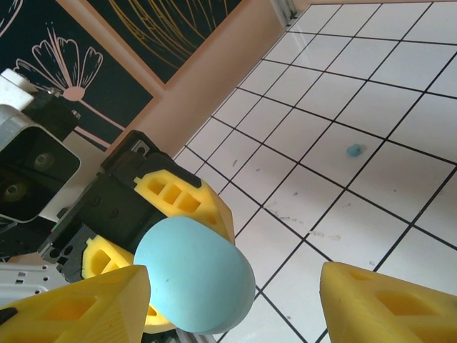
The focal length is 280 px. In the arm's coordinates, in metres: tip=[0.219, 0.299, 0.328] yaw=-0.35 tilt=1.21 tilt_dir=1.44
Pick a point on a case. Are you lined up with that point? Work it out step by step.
Case: at (193, 275)
Where the gripper would land if lowered straight down: below the image
Error right in the image ≈ -0.024 m
Error up in the image ≈ 0.008 m
Image right, in the arm's axes = (cos(yaw), sin(yaw)) = (cos(-0.35), sin(-0.35)) = (0.939, -0.343)
Image up, in the arm's axes = (-sin(yaw), cos(yaw)) = (0.343, 0.939)
Move = error right × image right + error up × image up = -0.024 × (0.939, -0.343) + 0.008 × (0.343, 0.939) = (-0.020, 0.016) m
New position = tip + move = (0.219, 0.299) + (-0.020, 0.016) = (0.199, 0.315) m
Length of the move = √((-0.020)² + 0.016²) = 0.026 m
Lined up (within 0.02 m)? 0.026 ≥ 0.02, so no
